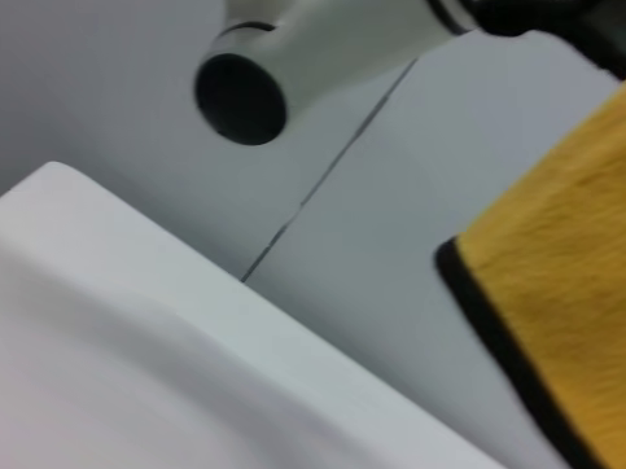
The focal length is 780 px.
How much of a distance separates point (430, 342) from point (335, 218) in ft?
0.527

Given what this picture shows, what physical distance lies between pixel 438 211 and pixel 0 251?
40.9cm

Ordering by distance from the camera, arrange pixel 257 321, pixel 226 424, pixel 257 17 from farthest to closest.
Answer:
pixel 257 321 → pixel 226 424 → pixel 257 17

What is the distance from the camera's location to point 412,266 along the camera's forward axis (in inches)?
29.84

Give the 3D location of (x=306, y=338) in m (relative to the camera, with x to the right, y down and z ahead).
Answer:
(-0.006, 0.096, 0.716)

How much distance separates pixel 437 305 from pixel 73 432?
0.464 m

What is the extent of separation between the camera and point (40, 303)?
44.9 centimetres

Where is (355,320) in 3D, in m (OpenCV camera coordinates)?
(0.042, 0.086, 0.773)

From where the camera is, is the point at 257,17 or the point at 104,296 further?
the point at 104,296

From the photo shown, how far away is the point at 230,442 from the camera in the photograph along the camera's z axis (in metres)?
0.465

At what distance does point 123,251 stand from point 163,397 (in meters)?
0.174

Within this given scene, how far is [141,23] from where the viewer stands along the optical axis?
691mm

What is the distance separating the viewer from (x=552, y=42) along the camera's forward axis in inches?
27.47

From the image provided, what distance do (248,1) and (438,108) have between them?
1.220 ft

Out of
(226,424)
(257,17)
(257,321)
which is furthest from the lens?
(257,321)

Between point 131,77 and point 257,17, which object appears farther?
point 131,77

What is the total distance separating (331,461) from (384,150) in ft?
1.007

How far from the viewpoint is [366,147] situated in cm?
72.8

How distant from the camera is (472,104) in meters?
0.714

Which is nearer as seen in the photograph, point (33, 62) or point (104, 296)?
point (104, 296)

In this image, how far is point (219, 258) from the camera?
2.475ft

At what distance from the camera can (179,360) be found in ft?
1.675

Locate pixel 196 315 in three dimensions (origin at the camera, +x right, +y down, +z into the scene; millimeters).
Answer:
(-88, 61, 594)
